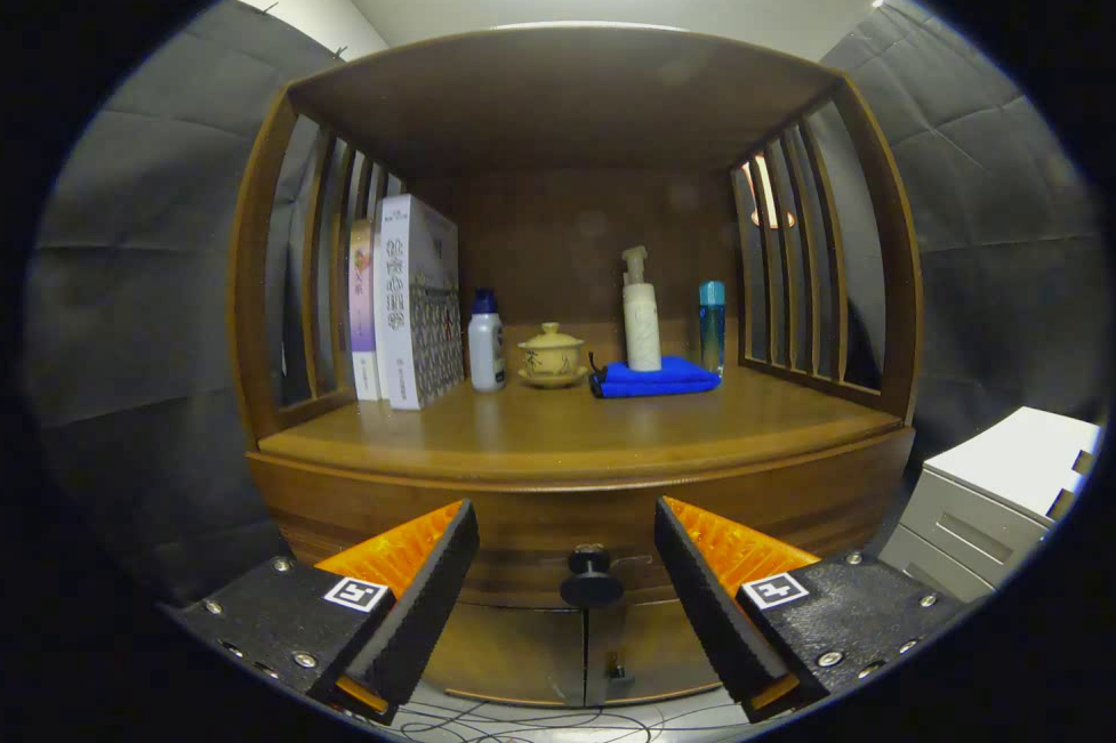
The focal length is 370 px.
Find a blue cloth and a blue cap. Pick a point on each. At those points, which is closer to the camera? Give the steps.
Blue cloth: pixel (682, 379), depth ≈ 39.1 cm
Blue cap: pixel (713, 290), depth ≈ 44.8 cm
Depths: 39.1 < 44.8
Closer: blue cloth
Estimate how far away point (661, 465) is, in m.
0.219
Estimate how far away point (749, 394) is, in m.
0.360
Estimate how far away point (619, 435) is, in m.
0.278
